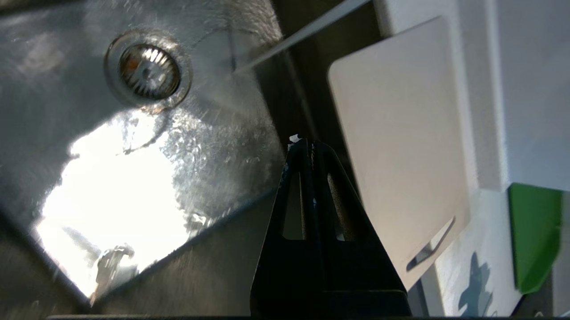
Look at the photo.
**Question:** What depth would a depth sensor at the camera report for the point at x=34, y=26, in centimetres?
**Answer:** 36.1 centimetres

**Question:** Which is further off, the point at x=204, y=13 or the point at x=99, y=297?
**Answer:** The point at x=204, y=13

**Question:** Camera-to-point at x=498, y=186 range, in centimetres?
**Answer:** 52.1 centimetres

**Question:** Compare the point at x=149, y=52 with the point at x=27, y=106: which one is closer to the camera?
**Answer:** The point at x=27, y=106

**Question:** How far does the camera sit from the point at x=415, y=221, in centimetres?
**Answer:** 44.3 centimetres

